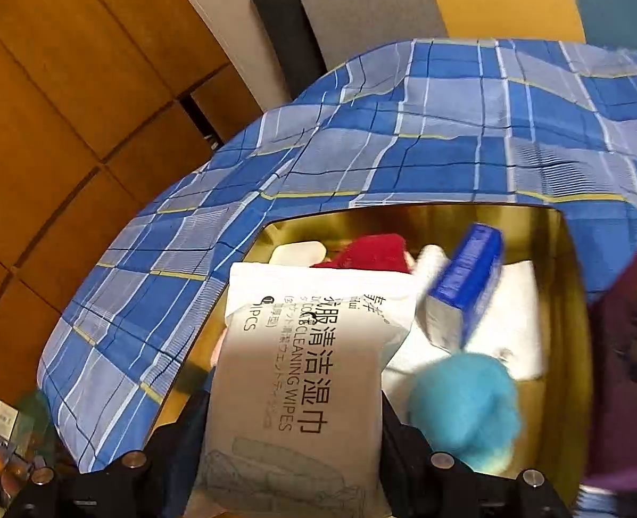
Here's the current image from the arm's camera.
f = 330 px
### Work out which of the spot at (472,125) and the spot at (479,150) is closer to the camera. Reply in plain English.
Should be the spot at (479,150).

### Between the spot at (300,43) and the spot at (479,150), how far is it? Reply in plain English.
Just about 83.7 cm.

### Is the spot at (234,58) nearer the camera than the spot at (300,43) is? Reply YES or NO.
NO

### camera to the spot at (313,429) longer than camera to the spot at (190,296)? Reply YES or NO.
NO

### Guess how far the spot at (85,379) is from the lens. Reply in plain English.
Approximately 37.6 cm.

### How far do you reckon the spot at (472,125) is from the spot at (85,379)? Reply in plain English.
Around 69.4 cm.

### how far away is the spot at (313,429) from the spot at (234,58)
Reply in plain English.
Approximately 152.0 cm.

